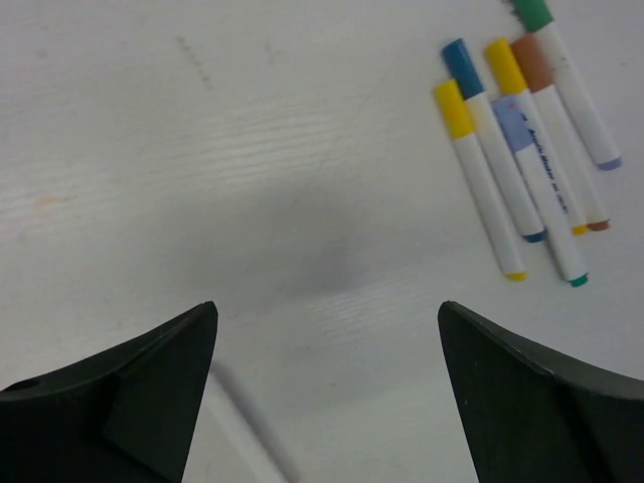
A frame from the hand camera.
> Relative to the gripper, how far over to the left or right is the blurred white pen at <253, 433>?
1.8 inches left
